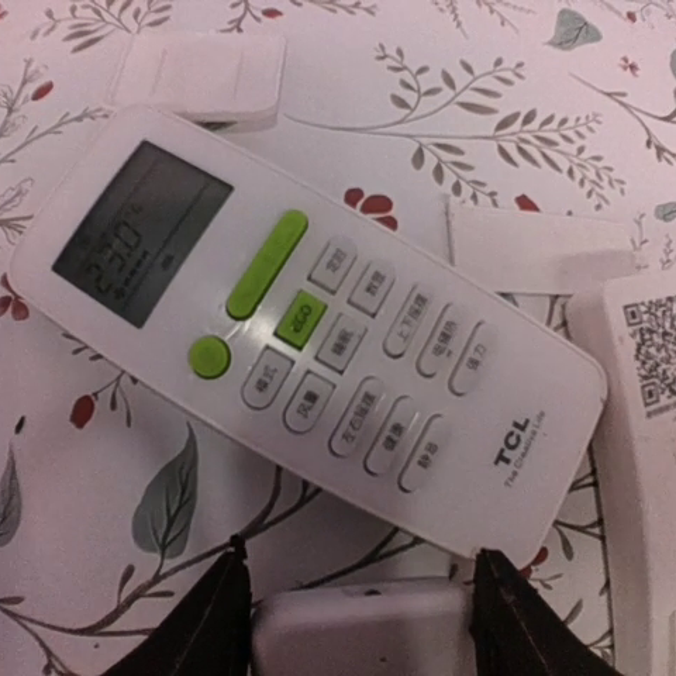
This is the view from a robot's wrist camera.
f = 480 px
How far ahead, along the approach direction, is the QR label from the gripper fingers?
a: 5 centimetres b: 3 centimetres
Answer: b
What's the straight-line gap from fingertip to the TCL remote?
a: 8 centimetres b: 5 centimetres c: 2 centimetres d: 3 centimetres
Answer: b
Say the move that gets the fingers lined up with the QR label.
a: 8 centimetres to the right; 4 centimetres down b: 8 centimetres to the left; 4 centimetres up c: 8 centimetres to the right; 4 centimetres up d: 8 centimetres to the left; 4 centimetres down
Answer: c
